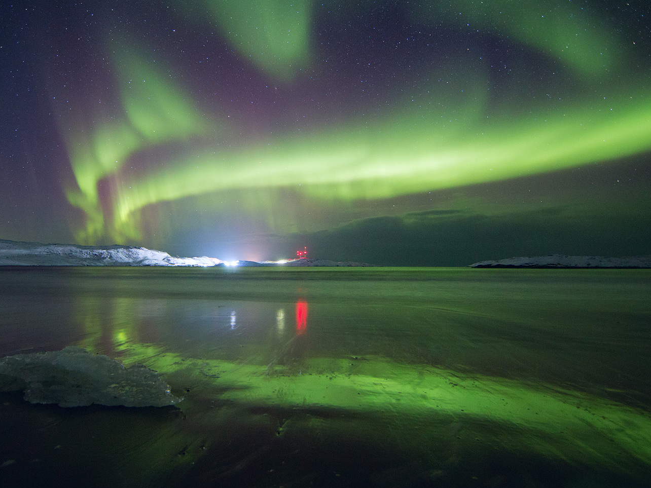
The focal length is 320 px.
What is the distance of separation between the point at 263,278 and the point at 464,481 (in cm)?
4975

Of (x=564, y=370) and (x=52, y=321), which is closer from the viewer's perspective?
(x=564, y=370)

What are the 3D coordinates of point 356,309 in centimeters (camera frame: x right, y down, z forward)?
(132, 300, 1438)

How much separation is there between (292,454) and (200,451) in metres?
0.91

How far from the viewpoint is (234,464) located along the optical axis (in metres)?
2.84

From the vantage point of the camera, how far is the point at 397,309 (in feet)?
48.4

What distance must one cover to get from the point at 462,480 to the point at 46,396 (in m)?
5.13

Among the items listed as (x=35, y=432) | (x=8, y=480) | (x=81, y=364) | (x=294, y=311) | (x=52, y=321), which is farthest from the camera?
(x=294, y=311)

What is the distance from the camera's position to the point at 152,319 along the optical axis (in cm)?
1093

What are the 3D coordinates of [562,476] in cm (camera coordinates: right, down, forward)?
(209, 208, 296)

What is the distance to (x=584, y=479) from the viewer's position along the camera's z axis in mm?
2935

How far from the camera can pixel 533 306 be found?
54.1ft

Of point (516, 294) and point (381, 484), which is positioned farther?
point (516, 294)

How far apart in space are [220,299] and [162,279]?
29.5m

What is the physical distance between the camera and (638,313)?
47.5 ft

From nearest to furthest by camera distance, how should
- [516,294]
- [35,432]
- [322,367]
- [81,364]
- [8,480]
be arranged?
[8,480], [35,432], [81,364], [322,367], [516,294]

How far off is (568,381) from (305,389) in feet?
14.3

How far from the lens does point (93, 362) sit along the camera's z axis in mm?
4756

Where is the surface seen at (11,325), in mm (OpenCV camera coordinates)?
(-9555, 2523, 9114)

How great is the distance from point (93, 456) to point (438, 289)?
28.9 meters

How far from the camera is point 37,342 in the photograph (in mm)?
7215

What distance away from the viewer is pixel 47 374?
443 cm

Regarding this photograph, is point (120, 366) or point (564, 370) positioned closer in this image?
point (120, 366)
